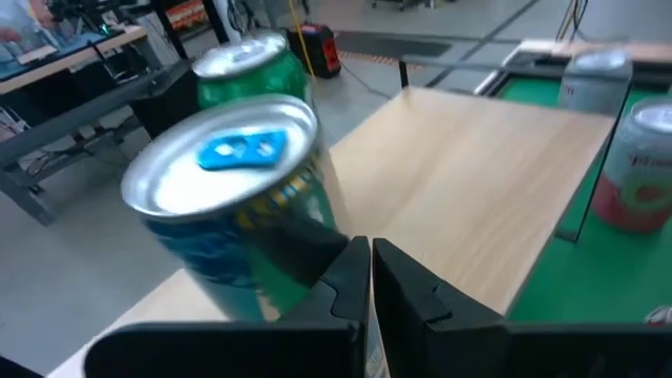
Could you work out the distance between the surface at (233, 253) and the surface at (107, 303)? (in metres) It's about 1.862 metres.
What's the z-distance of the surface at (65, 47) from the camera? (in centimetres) Maybe 208.7 centimetres.
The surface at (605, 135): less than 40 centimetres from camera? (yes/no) yes
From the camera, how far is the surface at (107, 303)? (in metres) 1.567 metres, roughly.
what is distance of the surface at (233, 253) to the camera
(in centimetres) Somewhere near 10.9 centimetres.
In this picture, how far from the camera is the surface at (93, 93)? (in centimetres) Depth: 241.7 centimetres.
